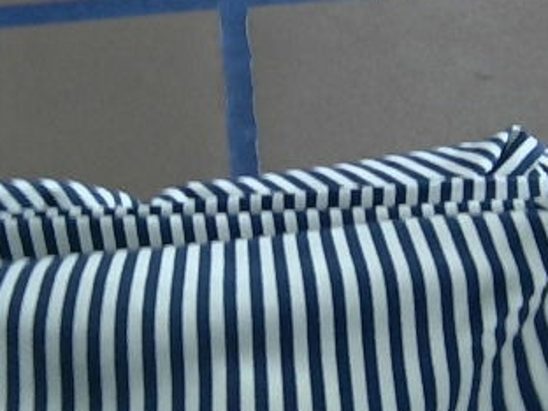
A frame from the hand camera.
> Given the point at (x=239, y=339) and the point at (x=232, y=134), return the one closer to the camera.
point at (x=239, y=339)
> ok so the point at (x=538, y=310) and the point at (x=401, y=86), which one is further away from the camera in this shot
point at (x=401, y=86)
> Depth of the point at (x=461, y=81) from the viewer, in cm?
26.3
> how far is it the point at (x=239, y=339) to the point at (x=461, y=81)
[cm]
11.9
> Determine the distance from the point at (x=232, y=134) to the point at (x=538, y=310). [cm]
11.0
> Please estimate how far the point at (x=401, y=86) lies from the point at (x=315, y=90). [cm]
2.8
